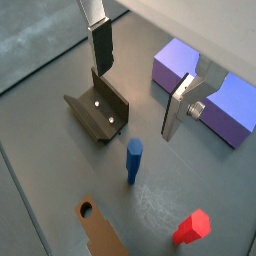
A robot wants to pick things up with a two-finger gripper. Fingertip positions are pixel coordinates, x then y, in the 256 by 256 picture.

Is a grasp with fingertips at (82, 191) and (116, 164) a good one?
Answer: No

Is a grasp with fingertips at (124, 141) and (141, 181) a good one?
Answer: Yes

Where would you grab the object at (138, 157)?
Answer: [[120, 157], [148, 161]]

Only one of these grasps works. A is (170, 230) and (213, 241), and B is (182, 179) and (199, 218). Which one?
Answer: A

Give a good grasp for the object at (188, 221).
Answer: [[182, 207], [201, 252]]

